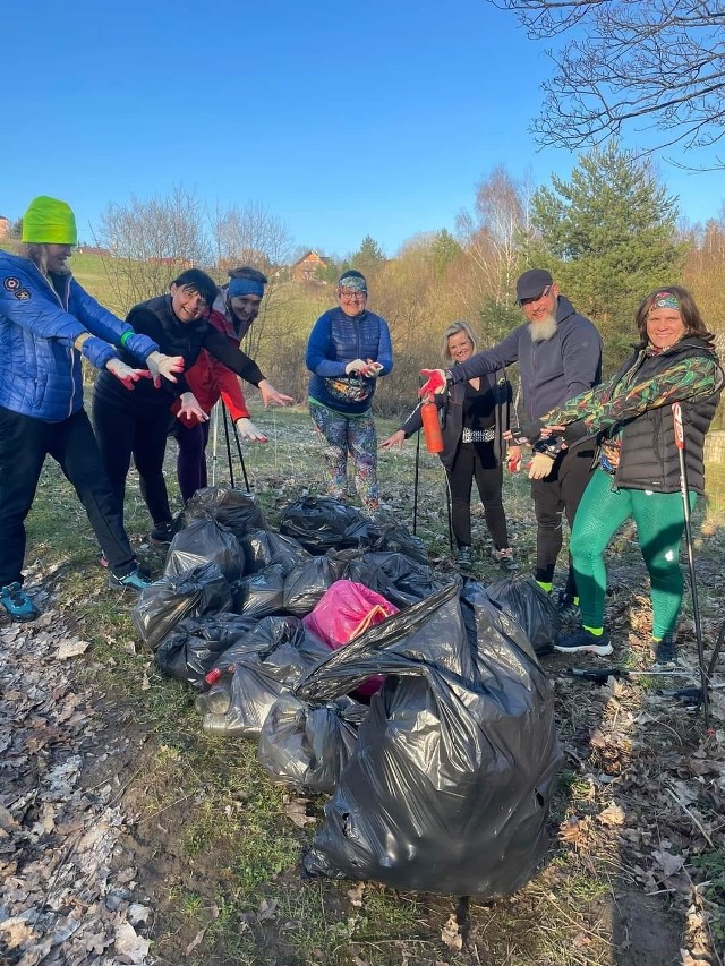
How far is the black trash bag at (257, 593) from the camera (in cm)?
351.0
